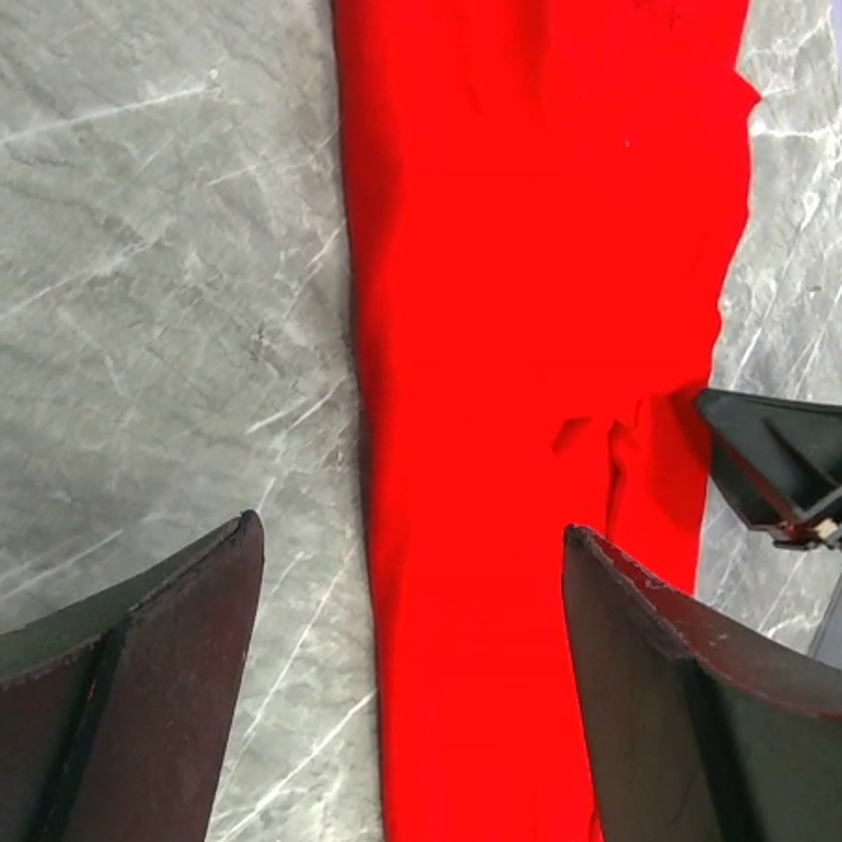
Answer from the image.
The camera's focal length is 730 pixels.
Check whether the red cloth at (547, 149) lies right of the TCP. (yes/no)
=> Yes.
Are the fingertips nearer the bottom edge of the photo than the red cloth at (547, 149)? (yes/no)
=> Yes.
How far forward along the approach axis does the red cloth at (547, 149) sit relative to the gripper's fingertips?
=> ~19.2 cm.
